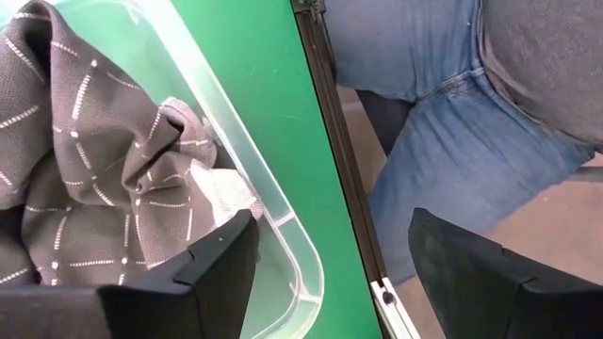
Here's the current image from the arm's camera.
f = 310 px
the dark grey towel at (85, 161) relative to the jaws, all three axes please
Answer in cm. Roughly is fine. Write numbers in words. left twelve centimetres; up one centimetre; forward four centimetres
